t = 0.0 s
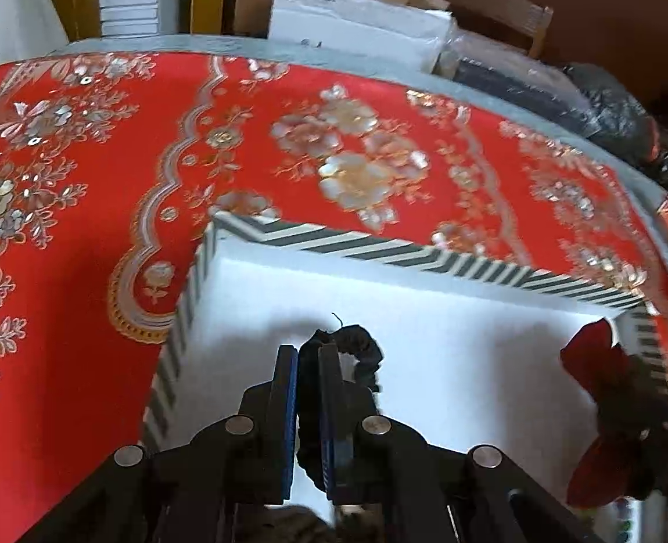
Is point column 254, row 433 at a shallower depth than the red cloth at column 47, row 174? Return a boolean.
true
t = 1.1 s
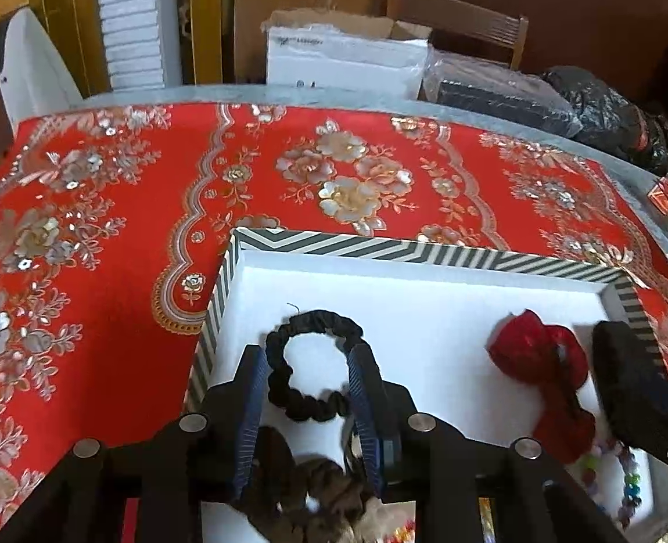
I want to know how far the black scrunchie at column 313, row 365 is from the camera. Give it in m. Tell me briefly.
That's 0.198 m.
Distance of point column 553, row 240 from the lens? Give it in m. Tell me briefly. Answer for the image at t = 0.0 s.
Approximately 0.276 m.
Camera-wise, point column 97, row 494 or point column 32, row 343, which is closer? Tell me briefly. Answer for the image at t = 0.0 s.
Point column 97, row 494 sits closer.
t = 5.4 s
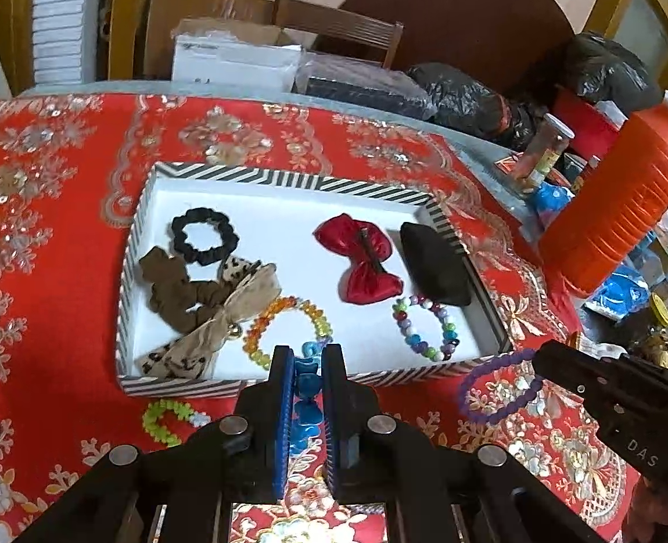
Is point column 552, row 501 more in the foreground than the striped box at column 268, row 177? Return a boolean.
true
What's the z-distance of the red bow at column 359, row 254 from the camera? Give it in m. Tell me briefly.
Approximately 0.352 m.
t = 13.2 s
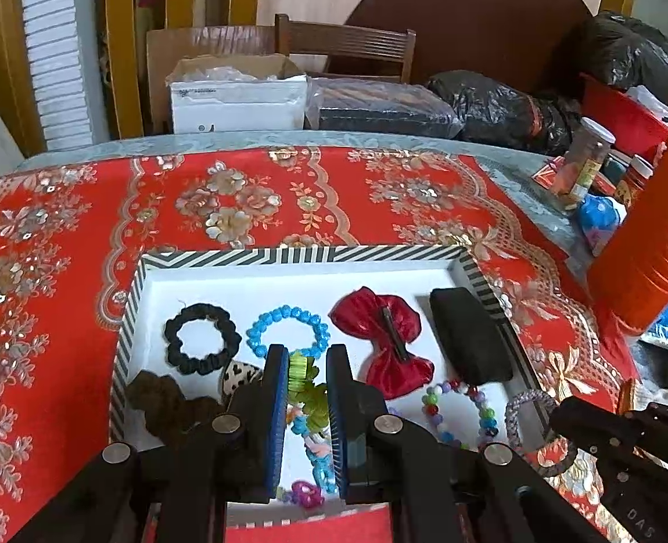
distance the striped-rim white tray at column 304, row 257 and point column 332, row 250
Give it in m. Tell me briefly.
My estimate is 0.027 m.
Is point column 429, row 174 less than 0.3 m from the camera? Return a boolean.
false
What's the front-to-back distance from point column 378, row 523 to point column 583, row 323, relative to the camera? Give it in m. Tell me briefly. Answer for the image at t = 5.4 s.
My estimate is 0.256 m.
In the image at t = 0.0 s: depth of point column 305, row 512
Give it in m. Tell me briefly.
Point column 305, row 512 sits about 0.123 m away.
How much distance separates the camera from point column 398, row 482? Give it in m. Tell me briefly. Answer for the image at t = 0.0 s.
I'd say 0.062 m.
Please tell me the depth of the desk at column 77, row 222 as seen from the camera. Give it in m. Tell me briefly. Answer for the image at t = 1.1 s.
0.244 m, roughly.
